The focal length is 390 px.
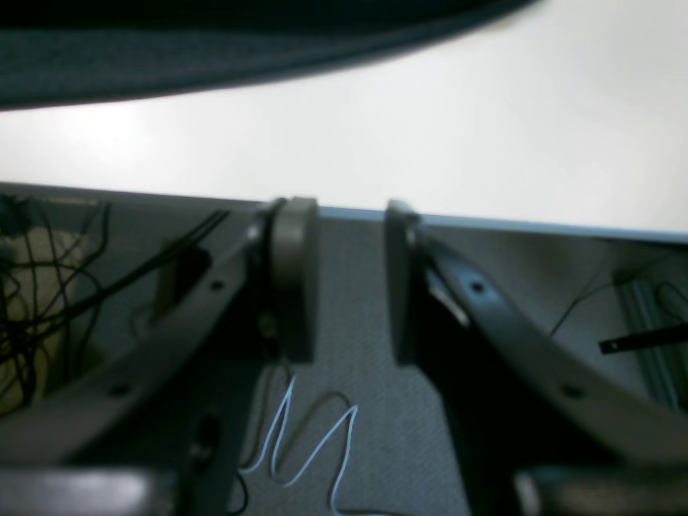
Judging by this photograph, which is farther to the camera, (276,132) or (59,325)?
(59,325)

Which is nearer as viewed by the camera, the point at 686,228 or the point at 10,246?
the point at 686,228

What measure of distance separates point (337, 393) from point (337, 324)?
0.156 m

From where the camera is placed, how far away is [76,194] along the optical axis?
0.468 ft

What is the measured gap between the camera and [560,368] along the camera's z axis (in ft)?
0.196

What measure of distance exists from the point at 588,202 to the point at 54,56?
23.0cm

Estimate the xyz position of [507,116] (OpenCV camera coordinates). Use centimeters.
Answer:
(7.8, -6.7, 18.5)

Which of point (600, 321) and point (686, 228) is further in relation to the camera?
point (600, 321)

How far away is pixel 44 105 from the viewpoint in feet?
0.494

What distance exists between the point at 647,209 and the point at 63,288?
1.045 metres

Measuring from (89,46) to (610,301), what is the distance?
1269 mm

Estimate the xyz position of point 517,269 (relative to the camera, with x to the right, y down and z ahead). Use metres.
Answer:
(0.479, 0.031, 1.074)

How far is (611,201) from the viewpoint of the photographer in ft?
0.574

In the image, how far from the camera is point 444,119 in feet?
0.585

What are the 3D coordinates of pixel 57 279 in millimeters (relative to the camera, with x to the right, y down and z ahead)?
(-643, 49, 886)

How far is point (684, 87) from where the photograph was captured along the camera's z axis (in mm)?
211

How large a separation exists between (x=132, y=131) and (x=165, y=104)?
0.017 meters

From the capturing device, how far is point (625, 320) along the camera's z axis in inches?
41.87

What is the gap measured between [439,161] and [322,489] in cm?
83.4

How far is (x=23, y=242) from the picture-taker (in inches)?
35.50

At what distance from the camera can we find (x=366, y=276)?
3.225ft
